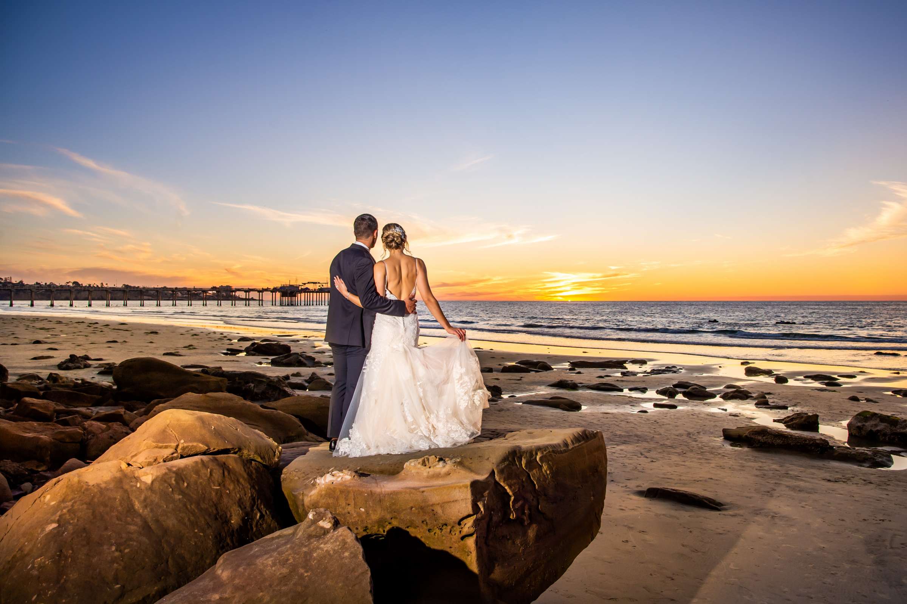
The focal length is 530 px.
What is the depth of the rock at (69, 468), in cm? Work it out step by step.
Opposite edges: (56, 473), (86, 463)
Physical size ≈ 32.6 cm
Size in pixels = √((86 - 56)² + (473 - 463)²) = 32 px
Distance = focal length · physical size / size in pixels = 530 · 32.6 / 32 = 539.9 cm
